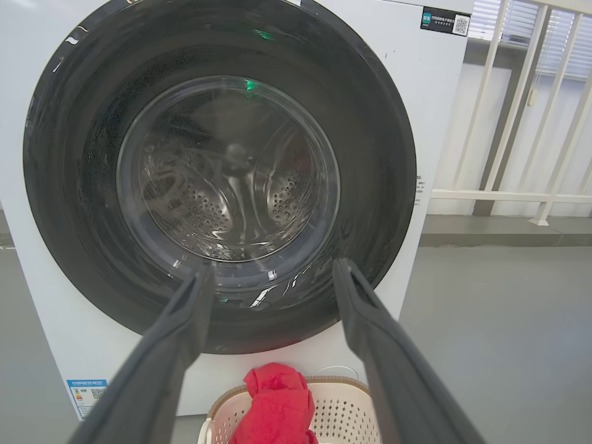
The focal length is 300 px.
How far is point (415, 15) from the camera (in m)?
0.343
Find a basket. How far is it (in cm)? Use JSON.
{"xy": [345, 418], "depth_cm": 50.0}
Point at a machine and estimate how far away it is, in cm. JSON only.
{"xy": [213, 130], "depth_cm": 37.0}
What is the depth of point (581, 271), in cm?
115.7
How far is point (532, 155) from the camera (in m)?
1.249
